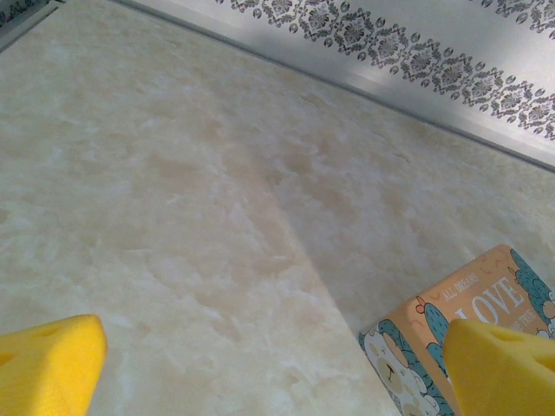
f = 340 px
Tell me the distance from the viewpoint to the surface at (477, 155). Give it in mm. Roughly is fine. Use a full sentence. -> In camera coordinates, the surface at (477, 155) has a depth of 573 millimeters.
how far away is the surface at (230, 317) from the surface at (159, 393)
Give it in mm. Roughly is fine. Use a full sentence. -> The distance of the surface at (159, 393) from the surface at (230, 317) is about 76 millimeters.
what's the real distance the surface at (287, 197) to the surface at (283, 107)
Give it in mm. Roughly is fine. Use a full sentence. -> A straight line from the surface at (287, 197) to the surface at (283, 107) would be 160 millimeters long.
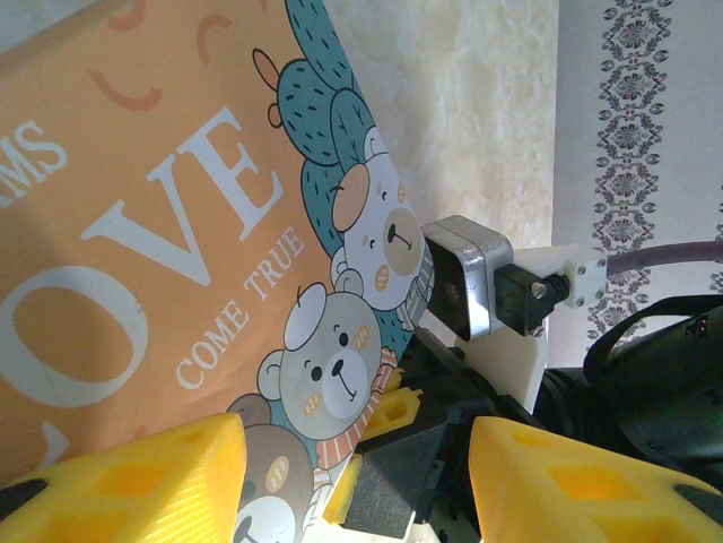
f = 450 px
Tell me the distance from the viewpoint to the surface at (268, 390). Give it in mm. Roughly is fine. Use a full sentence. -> In camera coordinates, the surface at (268, 390) has a depth of 110 millimeters.
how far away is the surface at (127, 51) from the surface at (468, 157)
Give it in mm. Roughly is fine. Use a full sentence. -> The distance of the surface at (468, 157) from the surface at (127, 51) is about 315 millimeters.
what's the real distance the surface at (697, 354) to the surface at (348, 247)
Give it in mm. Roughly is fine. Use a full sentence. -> A straight line from the surface at (697, 354) to the surface at (348, 247) would be 147 millimeters long.
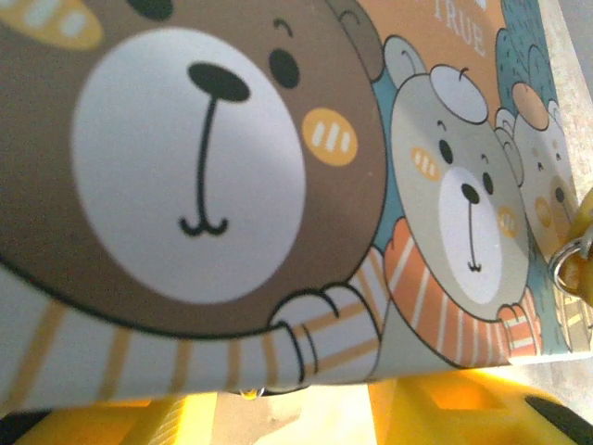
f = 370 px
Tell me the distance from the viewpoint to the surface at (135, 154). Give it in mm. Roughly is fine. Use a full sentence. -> In camera coordinates, the surface at (135, 154) has a depth of 44 millimeters.
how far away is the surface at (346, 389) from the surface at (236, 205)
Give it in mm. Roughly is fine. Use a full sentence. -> The distance of the surface at (236, 205) from the surface at (346, 389) is about 108 millimeters.
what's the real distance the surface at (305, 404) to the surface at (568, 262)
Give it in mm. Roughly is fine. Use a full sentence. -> A straight line from the surface at (305, 404) to the surface at (568, 262) would be 88 millimeters long.
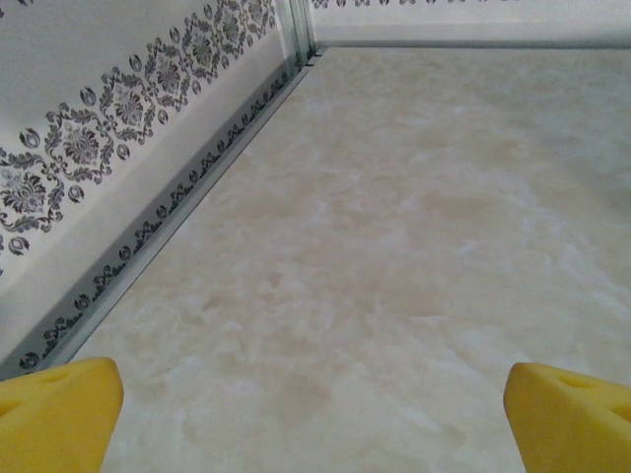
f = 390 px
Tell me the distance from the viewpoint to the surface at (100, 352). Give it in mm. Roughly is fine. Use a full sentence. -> In camera coordinates, the surface at (100, 352) has a depth of 268 millimeters.
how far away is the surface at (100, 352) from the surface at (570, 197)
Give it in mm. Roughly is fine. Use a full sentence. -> The distance of the surface at (570, 197) from the surface at (100, 352) is about 354 millimeters.
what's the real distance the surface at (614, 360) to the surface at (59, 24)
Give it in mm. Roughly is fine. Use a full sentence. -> A straight line from the surface at (614, 360) to the surface at (59, 24) would be 424 millimeters long.
